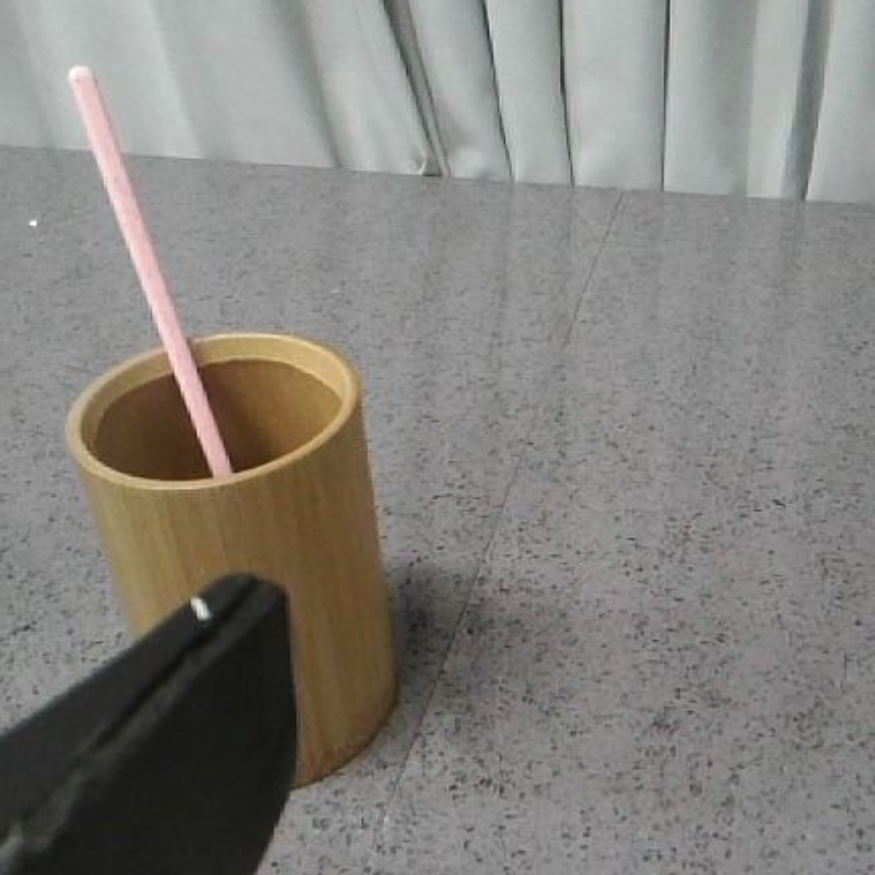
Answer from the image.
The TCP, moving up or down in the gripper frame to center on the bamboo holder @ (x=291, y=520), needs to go 7 cm down.
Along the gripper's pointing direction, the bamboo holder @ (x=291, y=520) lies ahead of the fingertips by 15 cm.
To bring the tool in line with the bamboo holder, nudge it left.
